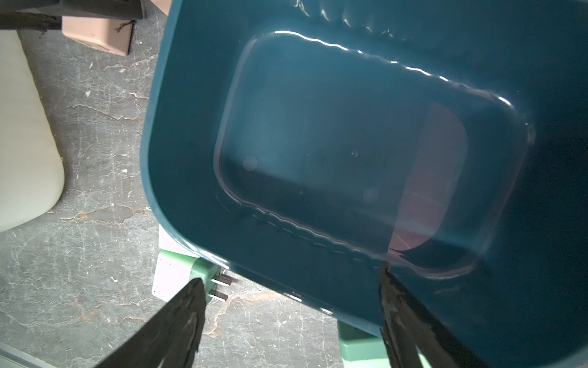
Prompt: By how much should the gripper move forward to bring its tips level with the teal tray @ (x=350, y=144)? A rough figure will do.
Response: 10 centimeters.

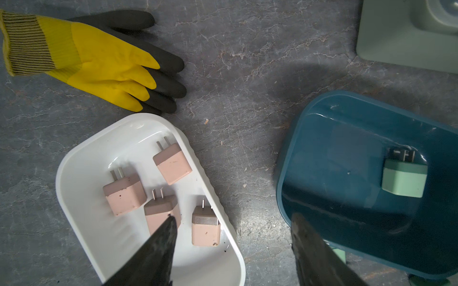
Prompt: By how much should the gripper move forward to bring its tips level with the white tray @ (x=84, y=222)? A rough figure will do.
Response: 7 centimeters.

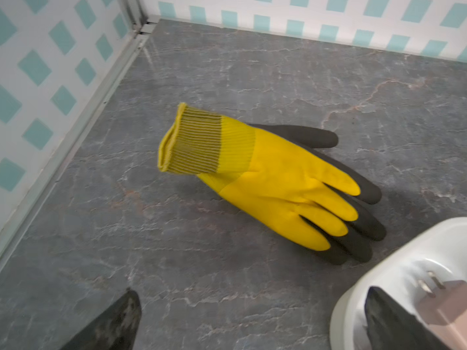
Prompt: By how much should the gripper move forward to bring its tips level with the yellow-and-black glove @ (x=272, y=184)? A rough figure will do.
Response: 14 centimeters.

